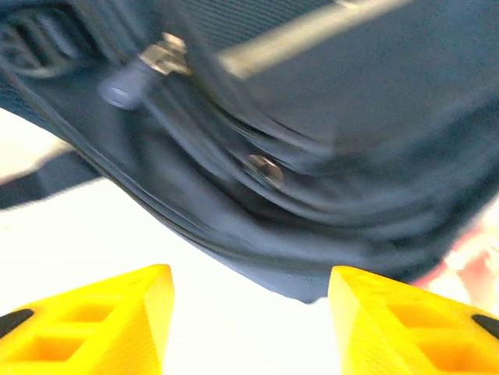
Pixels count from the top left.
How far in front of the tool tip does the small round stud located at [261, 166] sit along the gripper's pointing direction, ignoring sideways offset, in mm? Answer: 64
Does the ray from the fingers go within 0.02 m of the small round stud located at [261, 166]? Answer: yes
